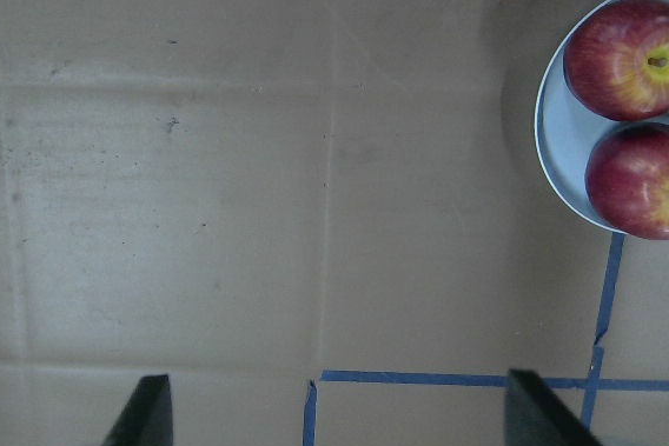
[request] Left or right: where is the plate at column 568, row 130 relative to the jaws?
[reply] right
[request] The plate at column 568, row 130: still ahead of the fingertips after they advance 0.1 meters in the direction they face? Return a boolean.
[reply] true
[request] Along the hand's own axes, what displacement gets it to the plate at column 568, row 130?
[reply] right 0.192 meters, then up 0.073 meters, then forward 0.259 meters
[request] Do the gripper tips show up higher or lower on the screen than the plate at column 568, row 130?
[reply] lower
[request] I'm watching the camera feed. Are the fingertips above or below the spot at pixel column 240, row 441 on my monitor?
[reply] above
